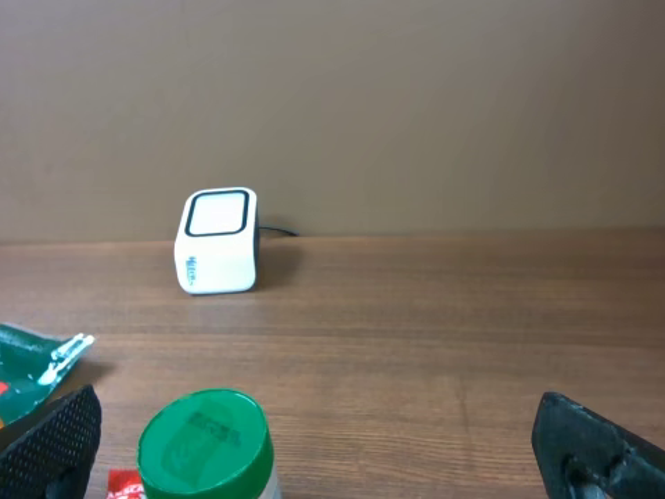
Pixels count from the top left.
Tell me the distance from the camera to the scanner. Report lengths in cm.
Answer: Around 49.4 cm.
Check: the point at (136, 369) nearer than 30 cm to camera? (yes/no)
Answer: no
